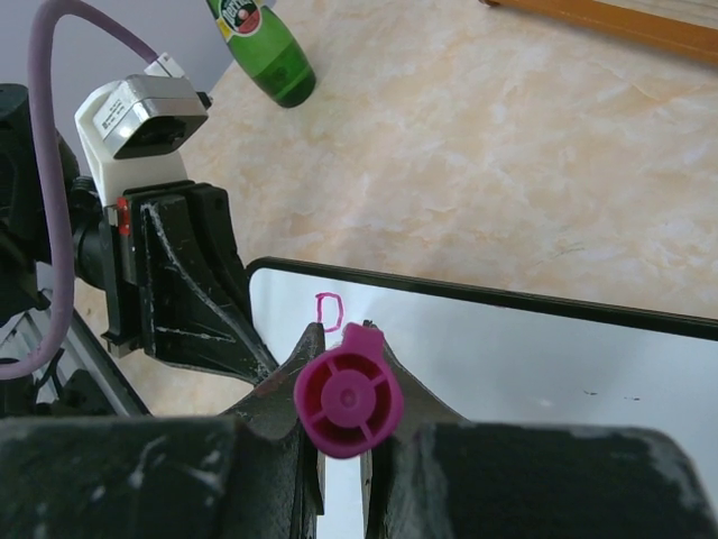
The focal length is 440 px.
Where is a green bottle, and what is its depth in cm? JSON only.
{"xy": [263, 45], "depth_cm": 46.6}
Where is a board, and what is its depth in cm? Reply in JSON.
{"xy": [507, 358], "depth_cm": 17.0}
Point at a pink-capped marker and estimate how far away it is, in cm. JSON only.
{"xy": [348, 392], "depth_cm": 7.6}
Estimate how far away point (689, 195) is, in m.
0.29
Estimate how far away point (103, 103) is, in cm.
21.7
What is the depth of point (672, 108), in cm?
31.4
